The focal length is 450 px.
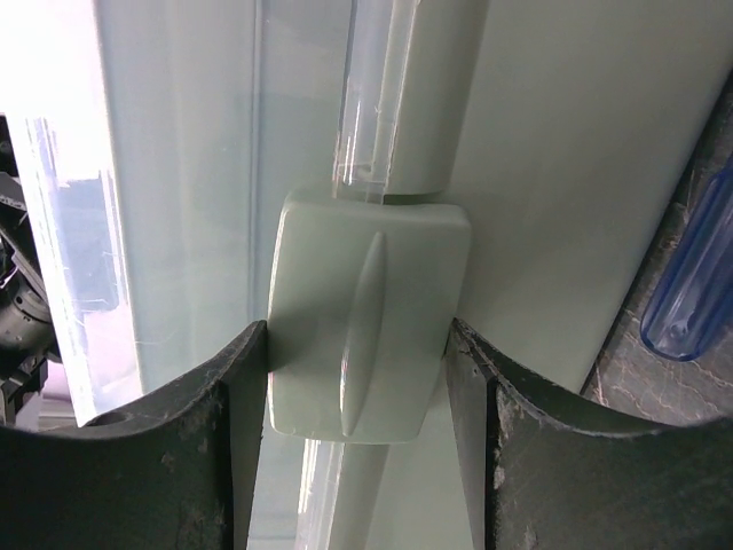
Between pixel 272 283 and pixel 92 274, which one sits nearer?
pixel 272 283

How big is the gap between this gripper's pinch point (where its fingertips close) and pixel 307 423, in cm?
3.6

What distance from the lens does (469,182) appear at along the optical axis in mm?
144

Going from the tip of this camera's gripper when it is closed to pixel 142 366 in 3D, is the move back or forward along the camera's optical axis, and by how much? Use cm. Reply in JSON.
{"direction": "forward", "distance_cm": 3.3}

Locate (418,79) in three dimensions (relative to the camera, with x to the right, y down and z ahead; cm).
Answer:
(1.4, -5.1, 11.6)

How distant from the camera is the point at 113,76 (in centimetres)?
12.8

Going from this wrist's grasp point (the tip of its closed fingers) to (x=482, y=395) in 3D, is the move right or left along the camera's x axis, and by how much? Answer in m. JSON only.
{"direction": "right", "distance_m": 0.028}

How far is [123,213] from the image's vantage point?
149 mm

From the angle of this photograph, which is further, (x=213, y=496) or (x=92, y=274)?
(x=92, y=274)

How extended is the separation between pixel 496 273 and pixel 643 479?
0.383ft

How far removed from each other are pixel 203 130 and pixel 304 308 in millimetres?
62

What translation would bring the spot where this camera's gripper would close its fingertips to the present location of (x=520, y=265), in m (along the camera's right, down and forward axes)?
(0.058, -0.022, 0.011)

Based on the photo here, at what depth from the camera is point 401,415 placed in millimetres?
151

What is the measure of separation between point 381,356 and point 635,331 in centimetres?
10.1

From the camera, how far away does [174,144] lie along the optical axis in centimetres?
13.7

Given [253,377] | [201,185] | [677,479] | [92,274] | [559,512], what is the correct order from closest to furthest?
[677,479]
[559,512]
[253,377]
[201,185]
[92,274]

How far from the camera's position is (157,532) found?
0.067 m

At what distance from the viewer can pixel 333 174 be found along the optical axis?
137 mm

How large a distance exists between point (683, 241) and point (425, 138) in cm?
9.0

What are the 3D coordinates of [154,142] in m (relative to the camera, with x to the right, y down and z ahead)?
(-0.065, -0.041, 0.137)

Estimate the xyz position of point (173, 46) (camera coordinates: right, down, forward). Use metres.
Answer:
(-0.053, -0.064, 0.124)

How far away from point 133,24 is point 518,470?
14.3 centimetres

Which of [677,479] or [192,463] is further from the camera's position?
[192,463]

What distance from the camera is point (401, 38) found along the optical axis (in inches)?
4.41

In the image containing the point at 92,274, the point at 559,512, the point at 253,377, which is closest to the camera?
the point at 559,512

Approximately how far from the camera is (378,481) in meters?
0.201

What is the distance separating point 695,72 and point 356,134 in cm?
10.5
